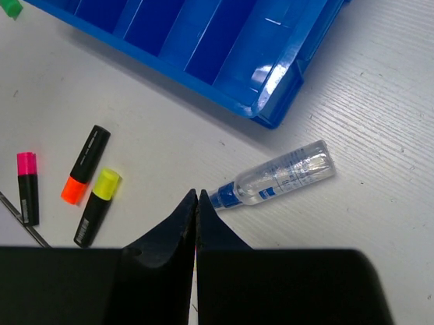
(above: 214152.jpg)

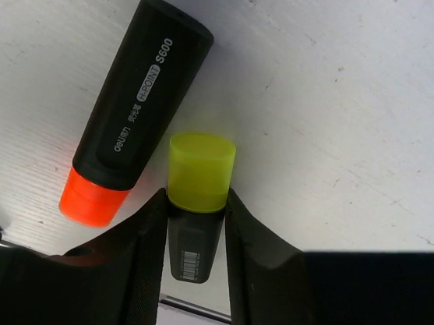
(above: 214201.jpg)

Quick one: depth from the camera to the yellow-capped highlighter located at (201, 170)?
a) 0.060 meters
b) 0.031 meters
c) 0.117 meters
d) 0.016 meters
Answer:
c) 0.117 meters
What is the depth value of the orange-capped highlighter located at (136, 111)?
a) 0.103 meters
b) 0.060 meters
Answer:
a) 0.103 meters
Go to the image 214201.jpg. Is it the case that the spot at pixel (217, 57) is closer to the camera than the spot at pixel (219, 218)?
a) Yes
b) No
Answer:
a) Yes
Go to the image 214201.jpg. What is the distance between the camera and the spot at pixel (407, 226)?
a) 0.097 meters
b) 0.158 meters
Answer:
b) 0.158 meters
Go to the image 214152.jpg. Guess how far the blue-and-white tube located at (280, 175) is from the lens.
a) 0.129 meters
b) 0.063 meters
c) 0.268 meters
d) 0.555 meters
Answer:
c) 0.268 meters
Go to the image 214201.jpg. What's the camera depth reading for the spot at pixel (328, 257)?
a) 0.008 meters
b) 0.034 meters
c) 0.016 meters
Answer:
b) 0.034 meters
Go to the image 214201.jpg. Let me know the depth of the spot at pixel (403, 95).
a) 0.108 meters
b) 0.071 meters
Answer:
a) 0.108 meters
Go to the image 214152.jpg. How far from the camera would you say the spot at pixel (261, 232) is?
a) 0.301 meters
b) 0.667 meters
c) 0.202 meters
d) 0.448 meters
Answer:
a) 0.301 meters
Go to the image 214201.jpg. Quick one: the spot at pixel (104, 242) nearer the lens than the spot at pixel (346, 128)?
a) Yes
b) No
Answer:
a) Yes
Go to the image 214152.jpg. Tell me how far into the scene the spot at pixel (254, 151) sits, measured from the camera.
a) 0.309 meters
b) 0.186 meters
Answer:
a) 0.309 meters
